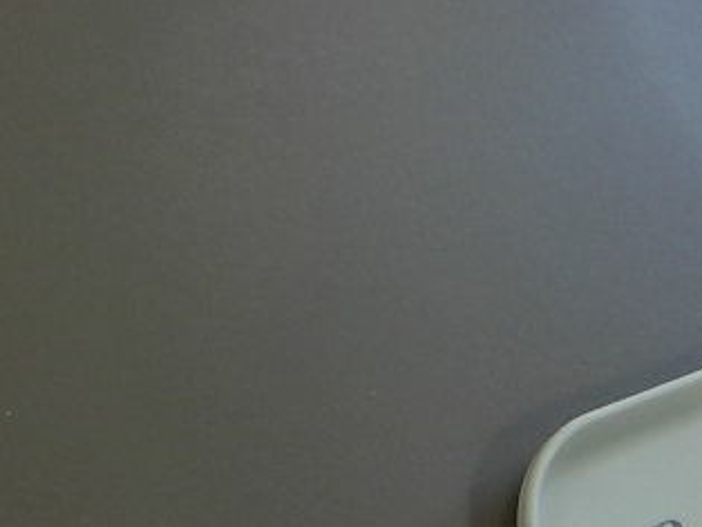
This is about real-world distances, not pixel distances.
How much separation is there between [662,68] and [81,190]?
0.684 feet

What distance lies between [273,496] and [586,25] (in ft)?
0.66

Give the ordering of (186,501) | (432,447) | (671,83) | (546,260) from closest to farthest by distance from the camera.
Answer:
(186,501) < (432,447) < (546,260) < (671,83)

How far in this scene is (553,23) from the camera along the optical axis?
364mm

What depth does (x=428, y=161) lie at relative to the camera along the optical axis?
1.068 ft

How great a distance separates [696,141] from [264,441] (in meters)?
0.19

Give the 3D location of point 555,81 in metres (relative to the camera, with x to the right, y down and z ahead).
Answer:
(0.068, -0.061, 0.354)

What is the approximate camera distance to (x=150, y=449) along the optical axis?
0.26 m

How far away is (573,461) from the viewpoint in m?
0.30

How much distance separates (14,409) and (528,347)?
0.15 metres

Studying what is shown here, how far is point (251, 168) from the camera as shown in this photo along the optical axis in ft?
1.00

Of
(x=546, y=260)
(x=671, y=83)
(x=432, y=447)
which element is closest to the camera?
(x=432, y=447)

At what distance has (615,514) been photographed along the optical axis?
299mm

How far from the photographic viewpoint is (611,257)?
335 millimetres

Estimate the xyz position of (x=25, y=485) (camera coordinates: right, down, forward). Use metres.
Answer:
(-0.080, 0.055, 0.250)

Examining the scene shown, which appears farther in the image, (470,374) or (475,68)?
(475,68)

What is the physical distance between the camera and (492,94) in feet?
1.13

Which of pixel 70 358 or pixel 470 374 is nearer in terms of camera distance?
pixel 70 358

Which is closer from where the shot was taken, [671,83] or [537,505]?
[537,505]

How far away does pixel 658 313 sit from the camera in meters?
0.33

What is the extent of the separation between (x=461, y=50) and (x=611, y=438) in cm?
13.3

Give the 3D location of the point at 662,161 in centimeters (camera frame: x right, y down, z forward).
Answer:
(10.3, -3.4, 35.7)

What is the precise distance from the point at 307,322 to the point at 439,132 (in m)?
0.08
